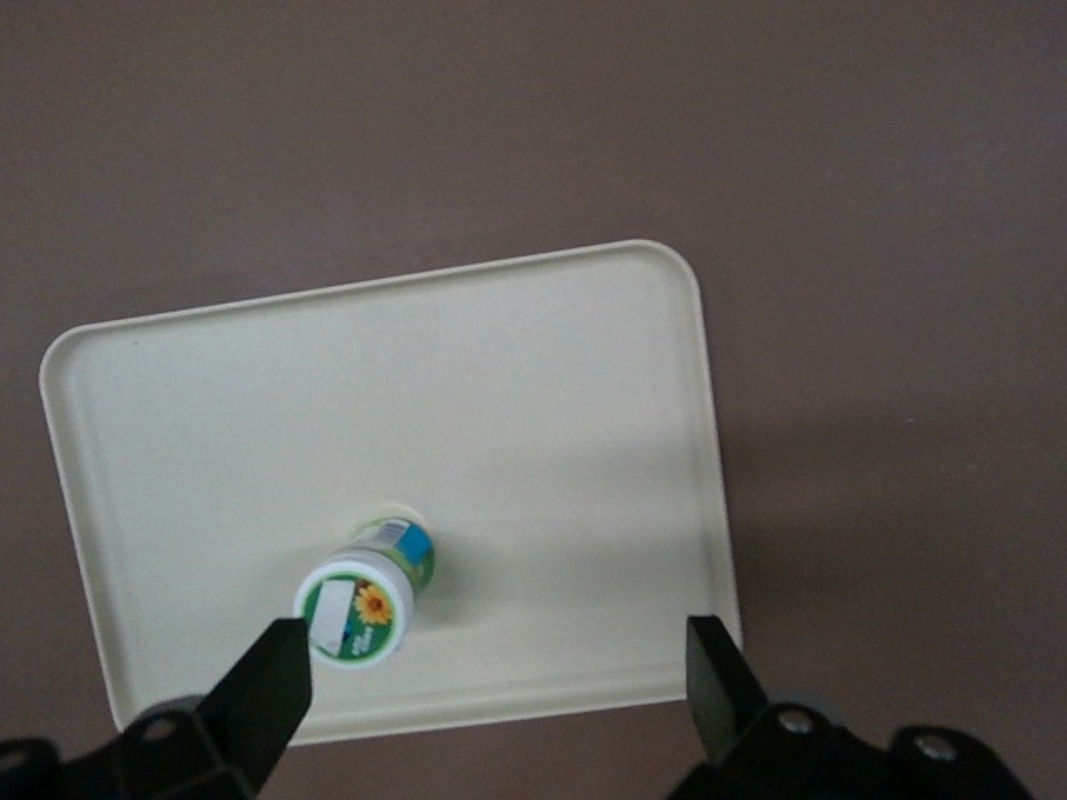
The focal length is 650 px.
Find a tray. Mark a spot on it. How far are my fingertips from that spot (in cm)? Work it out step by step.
Where the fingertips would meet: at (500, 621), depth ≈ 15.5 cm
Tray: at (517, 404), depth ≈ 37.7 cm
Forward = object depth − fingertip depth = 37.7 − 15.5 = 22.2 cm
Right of the fingertips ≈ -0.4 cm
Down from the fingertips ≈ -5.1 cm
Distance = √(forward² + right² + down²) = √(22.2² + (-0.4)² + (-5.1)²) = 22.8 cm
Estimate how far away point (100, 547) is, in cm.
39.3
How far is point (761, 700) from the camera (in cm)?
10.4
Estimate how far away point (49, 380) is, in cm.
37.7
